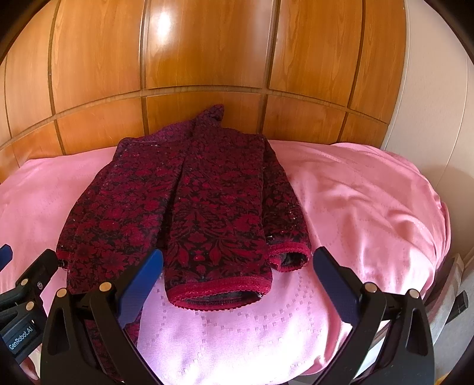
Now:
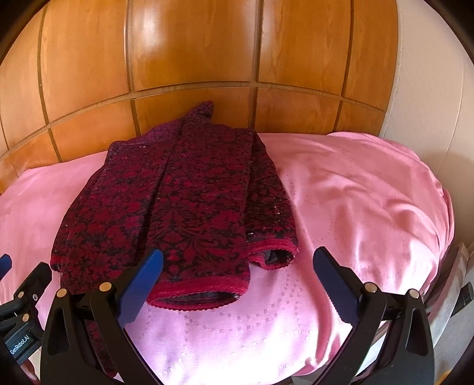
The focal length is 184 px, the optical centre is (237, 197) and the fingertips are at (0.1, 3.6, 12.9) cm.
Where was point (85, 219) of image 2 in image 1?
[95, 215]
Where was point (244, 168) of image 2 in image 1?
[258, 173]
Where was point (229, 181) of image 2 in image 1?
[245, 185]
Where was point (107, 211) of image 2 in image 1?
[121, 208]
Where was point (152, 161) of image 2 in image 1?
[167, 160]
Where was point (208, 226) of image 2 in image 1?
[231, 228]
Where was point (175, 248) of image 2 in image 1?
[200, 249]
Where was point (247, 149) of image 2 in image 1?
[260, 155]
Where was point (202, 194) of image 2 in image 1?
[222, 196]
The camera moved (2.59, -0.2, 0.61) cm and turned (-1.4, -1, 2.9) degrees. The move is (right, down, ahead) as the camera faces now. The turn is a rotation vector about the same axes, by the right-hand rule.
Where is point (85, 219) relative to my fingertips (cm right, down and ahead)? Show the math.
Match in image 1: (95, 215)
Lens distortion: too large to triangulate
Depth by eye: about 18.0 cm
Right of the camera: about -20.3 cm
Down from the camera: about 2.9 cm
Offset = (right, down, depth) - fingertips = (-20.3, 2.9, 18.0) - (0.1, 3.6, 12.9) = (-20.4, -0.7, 5.1) cm
Between the fingers? no
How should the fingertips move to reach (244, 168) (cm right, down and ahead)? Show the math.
Match in image 1: (258, 173)
Lens distortion: small
Without the rotation = (258, 173) rotated by (1.4, 1, -2.9) degrees = (260, 167)
Parallax in x = 260 - 244 = 16 px
Pixels from centre = 260 - 237 = 23 px
Depth = (focal length * move right - pixels from centre * move ahead) / parallax = (184 * 2.59 - 23 * 0.61) / 16 = (476.56 - 14.03) / 16 = 462.53 / 16 = 28.9 cm
Right of the camera = (x - centre x) * depth / focal length = (244 - 237) * 28.9 / 184 = 1.1 cm
Down from the camera = (y - centre y) * depth / focal length = (168 - 197) * 28.9 / 184 = -4.6 cm
Offset = (right, down, depth) - fingertips = (1.1, -4.6, 28.9) - (0.1, 3.6, 12.9) = (1.0, -8.2, 16.0) cm
Between the fingers? no
